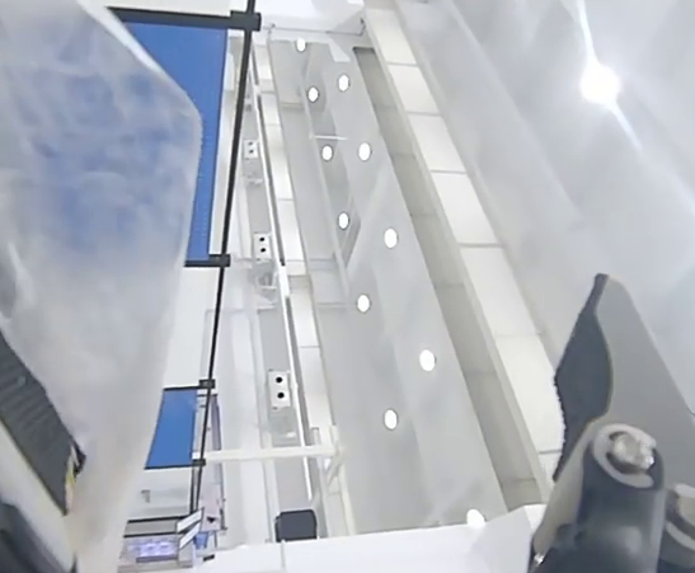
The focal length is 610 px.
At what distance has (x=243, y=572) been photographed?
220.00 inches

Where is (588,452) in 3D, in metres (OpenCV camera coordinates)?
(0.032, 0.022, 0.085)

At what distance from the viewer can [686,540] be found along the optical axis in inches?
3.29

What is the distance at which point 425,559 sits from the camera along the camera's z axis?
227.61 inches

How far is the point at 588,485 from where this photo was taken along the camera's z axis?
0.08 m

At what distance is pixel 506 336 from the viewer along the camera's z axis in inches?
247.65

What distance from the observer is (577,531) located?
8.3cm

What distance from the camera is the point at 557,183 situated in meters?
6.30

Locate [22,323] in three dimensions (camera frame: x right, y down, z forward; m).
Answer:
(-0.056, 0.006, 0.100)

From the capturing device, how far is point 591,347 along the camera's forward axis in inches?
4.35

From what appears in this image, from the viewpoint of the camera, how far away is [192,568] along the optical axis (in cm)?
557.6
